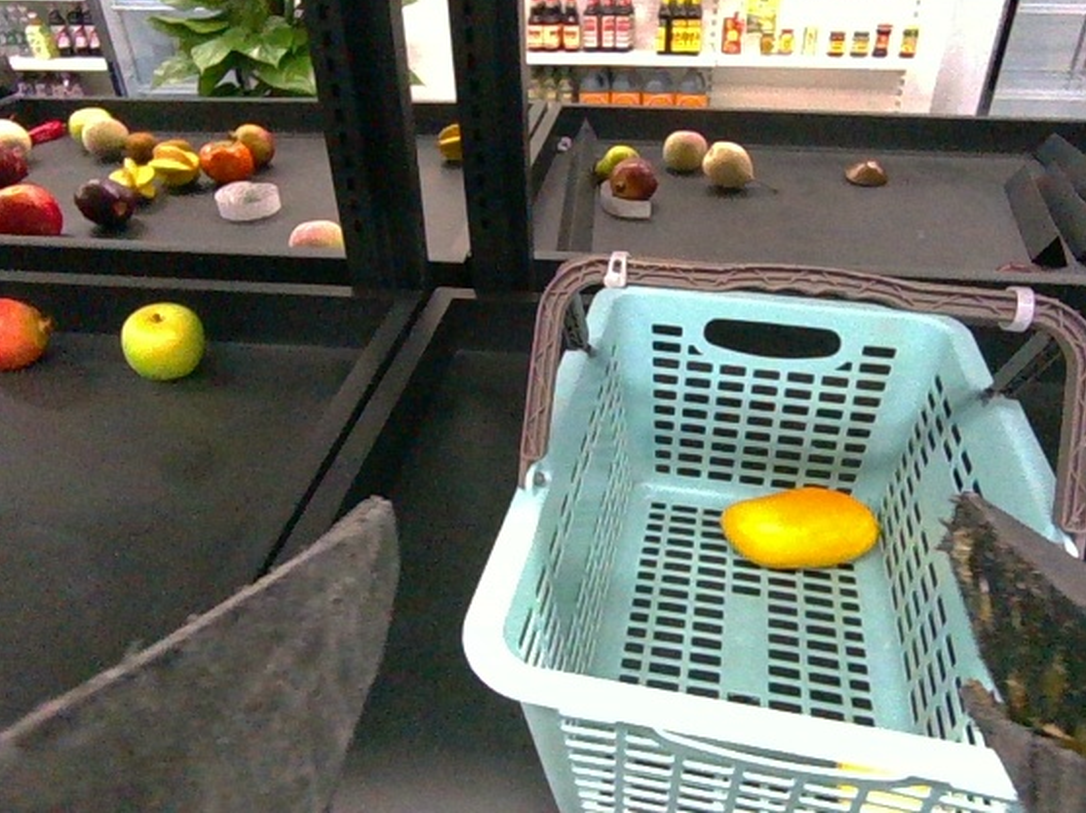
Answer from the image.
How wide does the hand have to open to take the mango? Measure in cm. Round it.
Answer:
6 cm
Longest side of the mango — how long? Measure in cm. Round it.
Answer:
12 cm
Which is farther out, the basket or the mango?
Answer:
the mango
